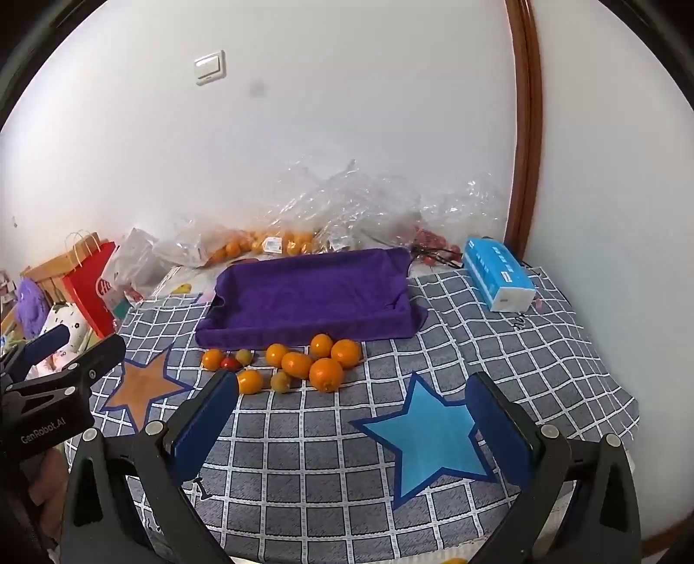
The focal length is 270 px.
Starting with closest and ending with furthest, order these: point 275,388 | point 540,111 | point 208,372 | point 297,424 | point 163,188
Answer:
point 297,424 → point 275,388 → point 208,372 → point 540,111 → point 163,188

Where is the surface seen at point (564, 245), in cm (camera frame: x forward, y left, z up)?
(46.6, -49.1, 11.7)

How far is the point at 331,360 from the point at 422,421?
0.436 ft

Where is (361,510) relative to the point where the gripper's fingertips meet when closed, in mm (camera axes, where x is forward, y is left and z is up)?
(73, -8, -176)

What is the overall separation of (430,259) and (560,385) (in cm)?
36.0

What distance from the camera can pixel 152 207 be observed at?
633 mm

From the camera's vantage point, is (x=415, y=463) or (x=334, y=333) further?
(x=334, y=333)

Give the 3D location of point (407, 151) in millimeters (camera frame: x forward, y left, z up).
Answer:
(571, -135, 350)

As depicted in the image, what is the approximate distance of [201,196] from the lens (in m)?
0.630

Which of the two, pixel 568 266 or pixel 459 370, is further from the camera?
pixel 568 266

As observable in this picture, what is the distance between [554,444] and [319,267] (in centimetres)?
51.4

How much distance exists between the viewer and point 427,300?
44.6cm

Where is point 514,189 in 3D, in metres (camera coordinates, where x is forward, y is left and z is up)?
(0.591, -0.444, 0.290)

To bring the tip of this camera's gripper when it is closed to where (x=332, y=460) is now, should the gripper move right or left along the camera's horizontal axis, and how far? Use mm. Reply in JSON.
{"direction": "left", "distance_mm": 22}

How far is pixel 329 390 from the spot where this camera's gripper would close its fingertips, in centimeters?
20.3

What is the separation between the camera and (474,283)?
462mm

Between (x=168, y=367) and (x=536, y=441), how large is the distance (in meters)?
0.466

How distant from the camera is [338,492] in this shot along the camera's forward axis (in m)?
0.219

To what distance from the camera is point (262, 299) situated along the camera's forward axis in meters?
0.478

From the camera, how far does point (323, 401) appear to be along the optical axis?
310 mm

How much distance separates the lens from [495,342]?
0.351 m

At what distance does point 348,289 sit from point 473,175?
1.487 feet

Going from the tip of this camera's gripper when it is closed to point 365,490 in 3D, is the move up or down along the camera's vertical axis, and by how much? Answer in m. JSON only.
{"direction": "down", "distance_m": 0.161}

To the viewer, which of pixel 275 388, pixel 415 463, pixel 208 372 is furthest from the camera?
pixel 208 372

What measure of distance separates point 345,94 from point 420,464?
2.292ft

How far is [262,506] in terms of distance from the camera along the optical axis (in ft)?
0.661

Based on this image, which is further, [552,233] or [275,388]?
[552,233]
